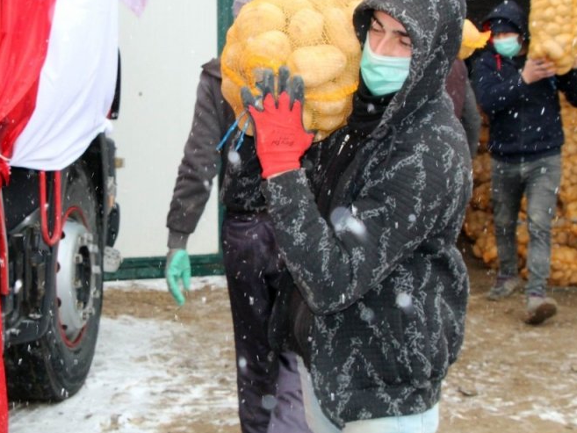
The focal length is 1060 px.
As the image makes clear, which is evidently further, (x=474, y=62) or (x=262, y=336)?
(x=474, y=62)

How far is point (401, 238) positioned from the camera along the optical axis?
2.52 meters

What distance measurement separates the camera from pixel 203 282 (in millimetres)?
7800

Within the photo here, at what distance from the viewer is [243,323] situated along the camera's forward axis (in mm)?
4075

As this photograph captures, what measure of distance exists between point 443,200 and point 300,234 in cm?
36

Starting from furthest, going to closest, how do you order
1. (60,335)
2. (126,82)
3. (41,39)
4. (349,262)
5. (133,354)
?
1. (126,82)
2. (133,354)
3. (60,335)
4. (41,39)
5. (349,262)

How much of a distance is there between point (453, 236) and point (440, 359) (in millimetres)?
312

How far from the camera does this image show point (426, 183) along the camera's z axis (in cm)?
254

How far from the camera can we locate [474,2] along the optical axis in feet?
40.5

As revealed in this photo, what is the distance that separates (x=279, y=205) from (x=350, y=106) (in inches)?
14.6

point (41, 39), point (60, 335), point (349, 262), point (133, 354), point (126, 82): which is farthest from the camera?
point (126, 82)

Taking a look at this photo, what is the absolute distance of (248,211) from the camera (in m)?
3.92

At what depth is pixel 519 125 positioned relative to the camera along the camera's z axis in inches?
278

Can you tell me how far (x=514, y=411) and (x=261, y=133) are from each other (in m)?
3.23

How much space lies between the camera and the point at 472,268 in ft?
29.0

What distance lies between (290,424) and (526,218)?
428cm

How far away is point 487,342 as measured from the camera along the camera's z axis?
654cm

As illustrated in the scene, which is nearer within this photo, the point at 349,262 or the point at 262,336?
the point at 349,262

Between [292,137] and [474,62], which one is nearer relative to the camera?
[292,137]

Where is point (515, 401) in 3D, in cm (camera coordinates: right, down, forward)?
(114, 93, 546)

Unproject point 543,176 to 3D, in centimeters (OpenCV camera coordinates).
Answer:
(168, -26, 712)

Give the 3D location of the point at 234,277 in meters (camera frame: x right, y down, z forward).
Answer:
(-0.20, 0.23, 4.00)

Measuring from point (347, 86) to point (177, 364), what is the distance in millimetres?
3505
